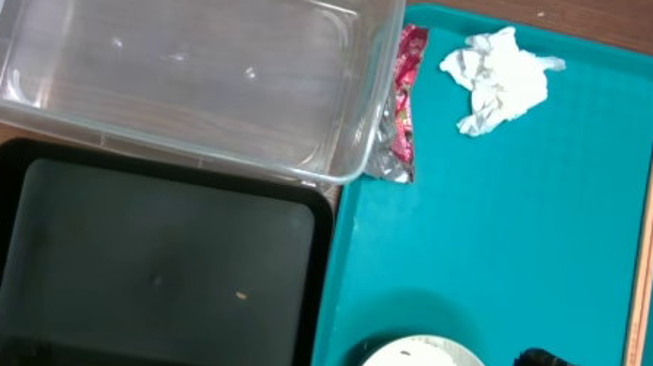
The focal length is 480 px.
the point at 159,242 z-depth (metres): 0.387
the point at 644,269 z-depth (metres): 0.447
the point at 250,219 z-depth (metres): 0.401
